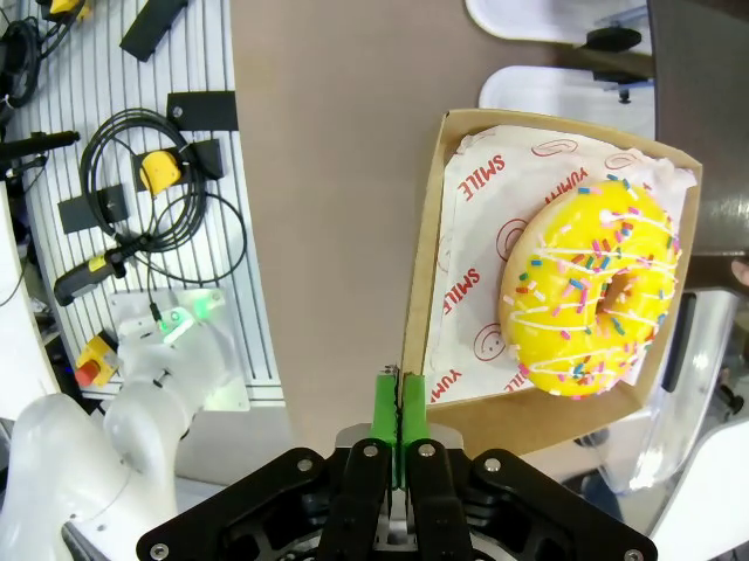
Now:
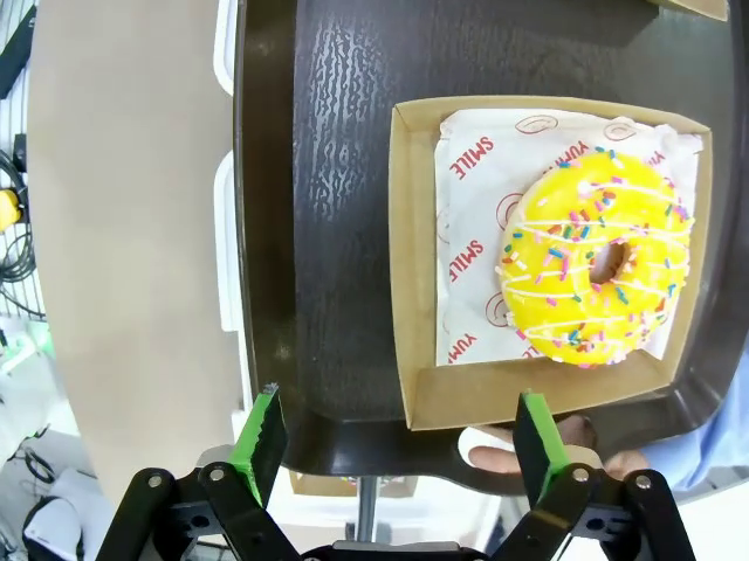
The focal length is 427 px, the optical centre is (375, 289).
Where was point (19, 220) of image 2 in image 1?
[178, 180]
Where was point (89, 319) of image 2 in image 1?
[317, 254]
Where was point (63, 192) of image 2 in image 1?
[289, 123]
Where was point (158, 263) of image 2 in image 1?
[407, 185]
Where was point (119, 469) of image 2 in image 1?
[325, 422]
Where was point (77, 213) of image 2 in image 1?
[309, 143]
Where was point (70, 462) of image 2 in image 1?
hidden
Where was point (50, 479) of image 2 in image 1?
hidden
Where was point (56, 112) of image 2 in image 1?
[275, 46]
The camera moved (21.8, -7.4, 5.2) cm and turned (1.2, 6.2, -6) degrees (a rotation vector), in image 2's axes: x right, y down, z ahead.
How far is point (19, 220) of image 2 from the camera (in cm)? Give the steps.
In image 1: (178, 180)
Lens distortion: too large to triangulate
Estimated depth ≈ 49.1 cm
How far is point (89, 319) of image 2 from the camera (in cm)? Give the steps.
In image 1: (317, 254)
Lens distortion: too large to triangulate
Estimated depth ≈ 41.6 cm
